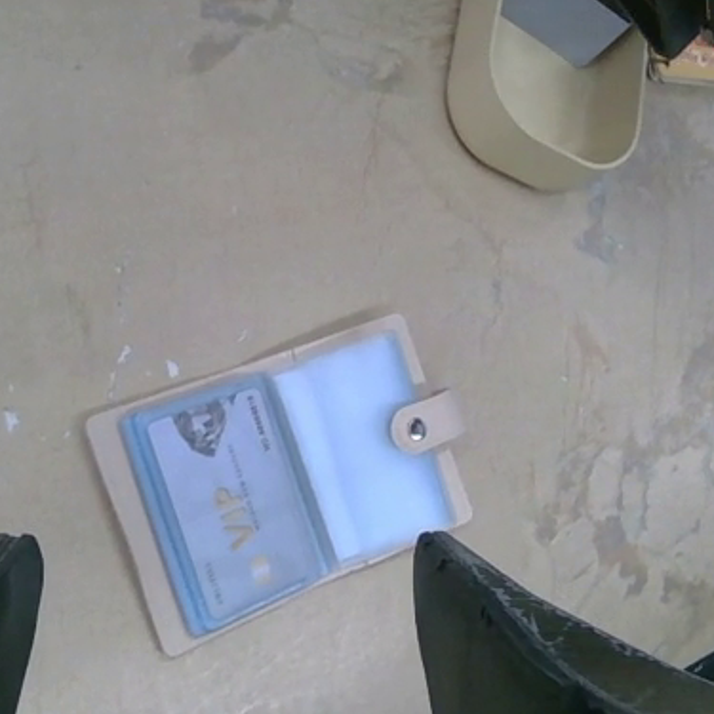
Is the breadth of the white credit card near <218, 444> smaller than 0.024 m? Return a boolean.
False

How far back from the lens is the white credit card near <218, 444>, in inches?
Approximately 14 in.

